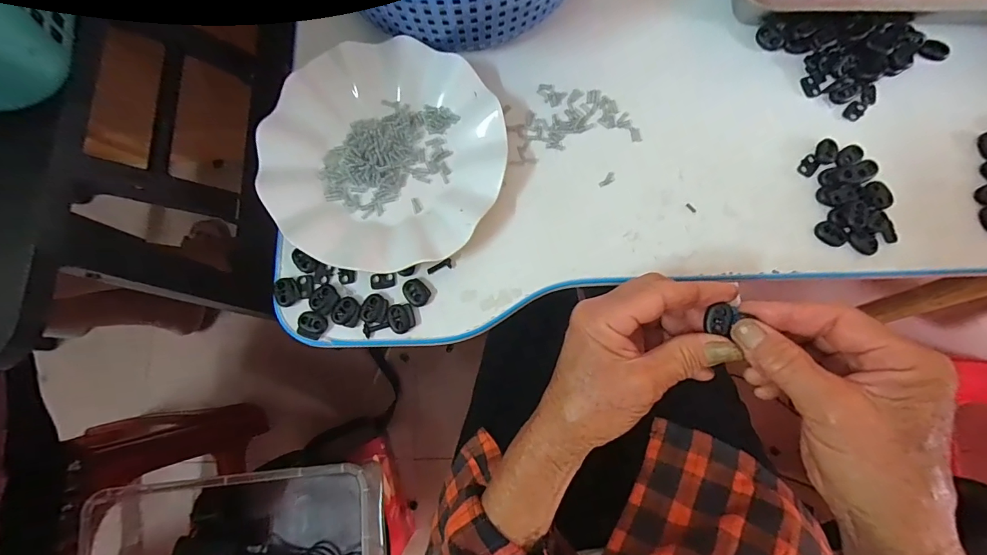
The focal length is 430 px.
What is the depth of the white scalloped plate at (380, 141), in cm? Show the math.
Opposite edges: (256, 147), (508, 149)
Physical size ≈ 19.3 cm
Size in pixels = sqrt((508 - 256)^2 + (149 - 147)^2) = 252 px
Distance = focal length * physical size / size in pixels = 430 * 19.3 / 252 = 32.9 cm
